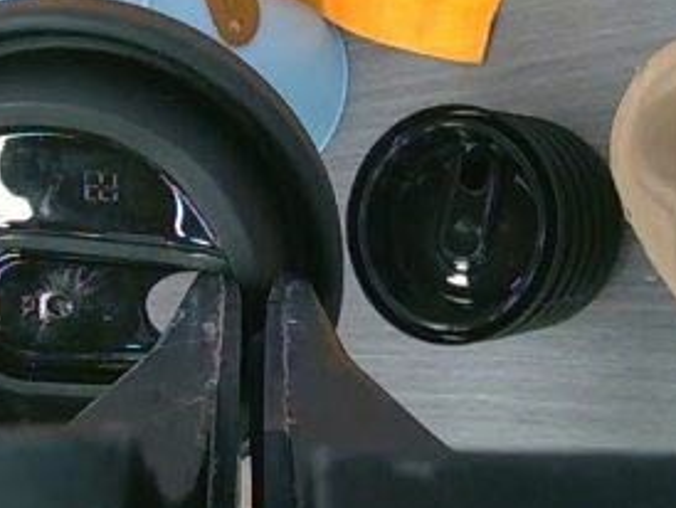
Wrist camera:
- distance from camera to the spot at pixel <674, 117>: 33.5 centimetres
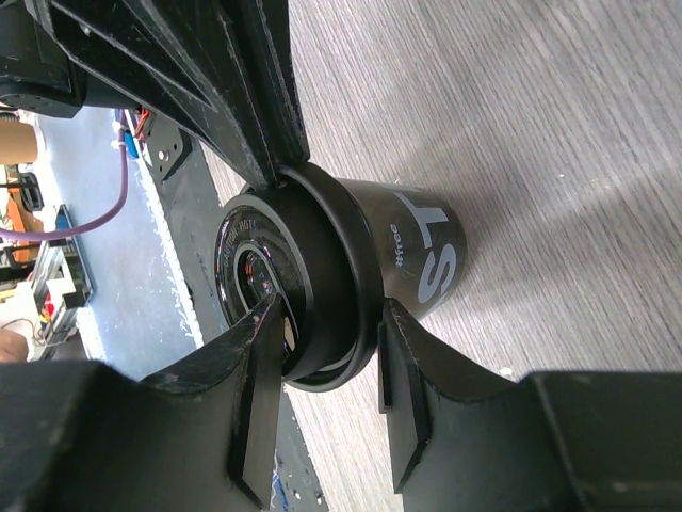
- distance from camera to the spot at pixel <449, 106>: 20.5 centimetres
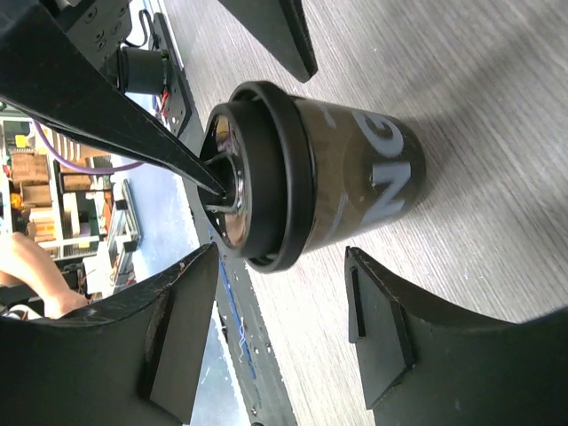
- distance from camera to the spot at pixel <466, 388>: 5.5 centimetres
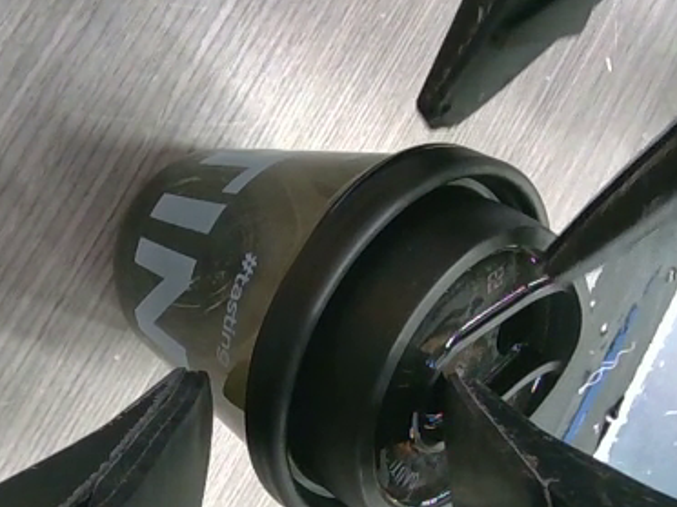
- distance from camera to the spot at pixel <286, 133>: 23.8 centimetres
